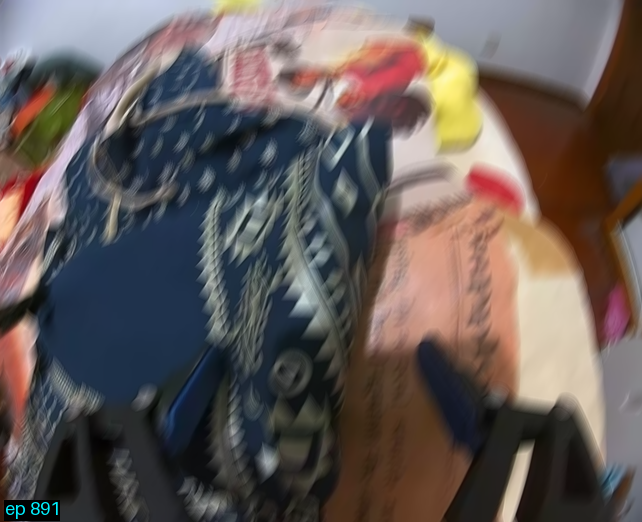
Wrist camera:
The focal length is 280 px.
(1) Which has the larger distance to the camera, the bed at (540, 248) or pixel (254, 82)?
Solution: pixel (254, 82)
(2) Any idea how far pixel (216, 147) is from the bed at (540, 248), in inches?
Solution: 9
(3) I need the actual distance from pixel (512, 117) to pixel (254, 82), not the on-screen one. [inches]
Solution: 54
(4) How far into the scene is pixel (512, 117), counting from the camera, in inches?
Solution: 39
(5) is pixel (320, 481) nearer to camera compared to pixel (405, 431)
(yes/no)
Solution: yes
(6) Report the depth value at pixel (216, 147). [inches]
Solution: 7
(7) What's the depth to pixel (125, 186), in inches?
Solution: 8
